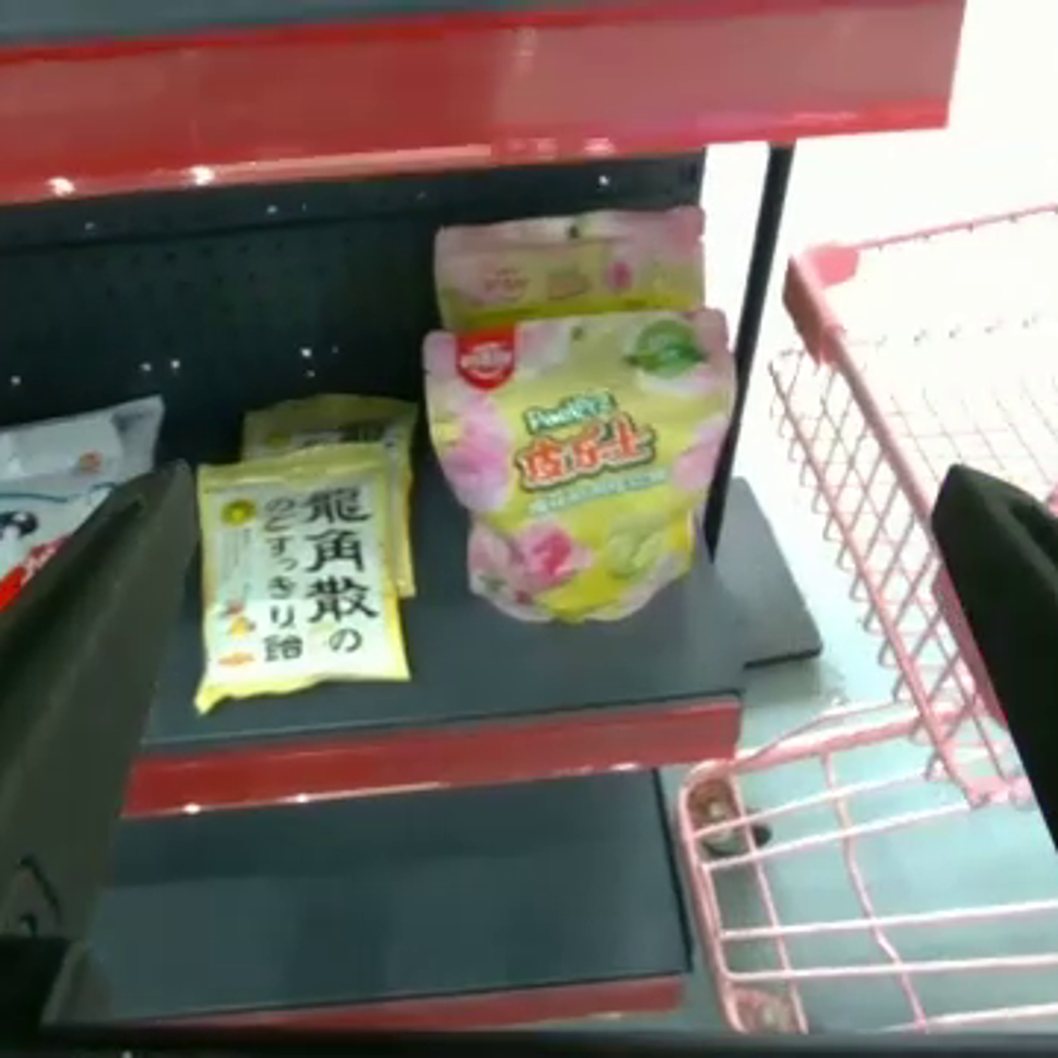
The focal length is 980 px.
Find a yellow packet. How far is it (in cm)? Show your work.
Position in the image: (292, 509)
Edges: (205, 584), (389, 568)
Size in pixels = sqrt((389 - 205)**2 + (584 - 568)**2) = 185 px
Real size ~ 12.0 cm
Distance from the camera = focal length * real size / size in pixels = 980 * 12.0 / 185 = 63.6 cm
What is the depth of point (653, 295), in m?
0.609
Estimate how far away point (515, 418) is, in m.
0.542
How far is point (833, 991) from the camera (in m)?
0.927
